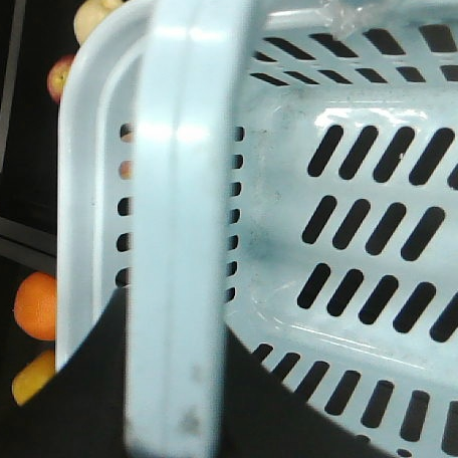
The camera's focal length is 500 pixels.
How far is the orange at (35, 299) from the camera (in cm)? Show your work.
Physical size: about 8.5 cm
Endpoints: (35, 272), (35, 337)
Size in the image = 337 - 272 = 65 px
Distance from the camera = focal length * physical size / size in the image = 500 * 8.5 / 65 = 65.4 cm
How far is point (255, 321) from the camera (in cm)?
30.8
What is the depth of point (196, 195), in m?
0.069
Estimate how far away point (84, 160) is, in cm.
21.0
